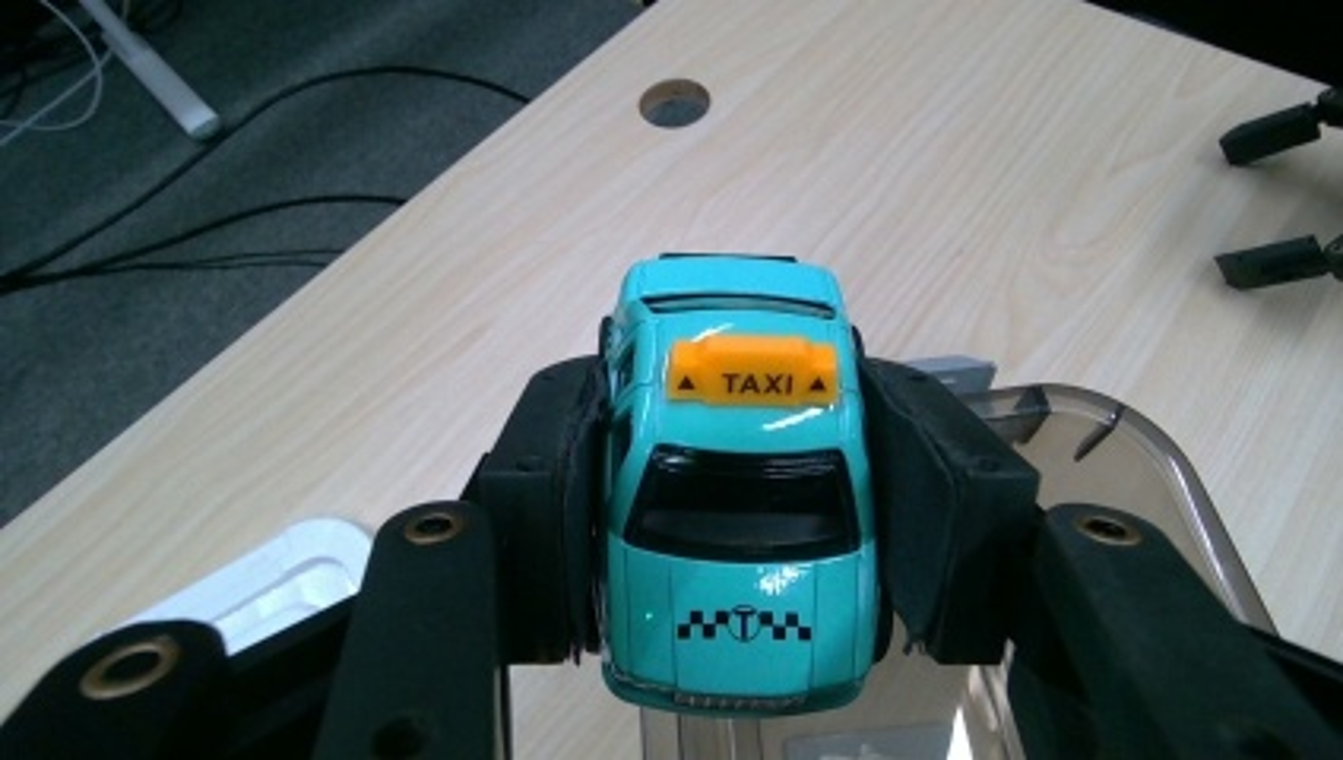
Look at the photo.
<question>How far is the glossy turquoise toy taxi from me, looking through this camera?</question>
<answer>Approximately 8.8 centimetres.</answer>
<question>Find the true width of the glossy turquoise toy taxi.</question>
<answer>I'd say 3.4 centimetres.</answer>
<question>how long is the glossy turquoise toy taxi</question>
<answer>Around 6.9 centimetres, longest side.</answer>
